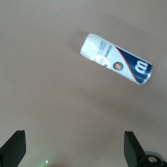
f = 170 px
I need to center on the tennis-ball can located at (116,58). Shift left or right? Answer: It's right for the tennis-ball can located at (116,58).
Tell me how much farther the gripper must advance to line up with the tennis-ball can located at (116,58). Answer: 323 millimeters ahead.
